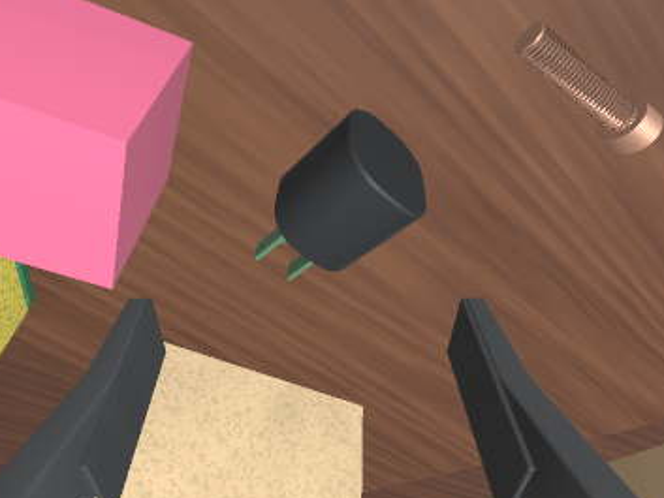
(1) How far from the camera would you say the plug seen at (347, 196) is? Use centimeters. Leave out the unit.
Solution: 11.4
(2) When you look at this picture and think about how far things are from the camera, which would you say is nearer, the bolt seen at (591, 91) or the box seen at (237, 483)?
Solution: bolt
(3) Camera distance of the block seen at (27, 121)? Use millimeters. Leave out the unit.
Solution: 85
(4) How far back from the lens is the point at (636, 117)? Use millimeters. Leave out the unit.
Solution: 122
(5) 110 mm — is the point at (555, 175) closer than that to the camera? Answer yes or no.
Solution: no
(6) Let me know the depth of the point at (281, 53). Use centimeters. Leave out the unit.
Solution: 12.3
